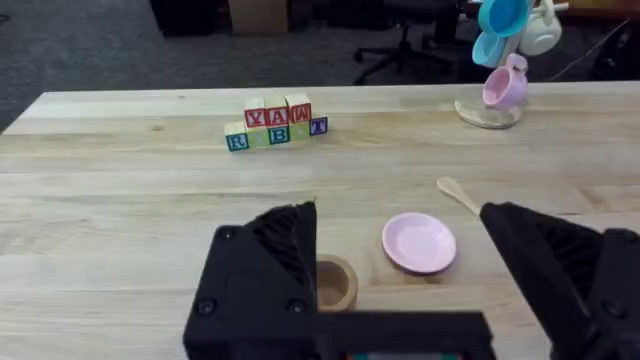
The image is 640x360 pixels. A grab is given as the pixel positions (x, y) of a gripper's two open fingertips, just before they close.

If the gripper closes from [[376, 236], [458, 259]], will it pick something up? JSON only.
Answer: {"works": true}

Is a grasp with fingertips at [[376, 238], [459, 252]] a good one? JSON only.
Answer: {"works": true}

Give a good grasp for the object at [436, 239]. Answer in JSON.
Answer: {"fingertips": [[377, 233], [458, 259]]}

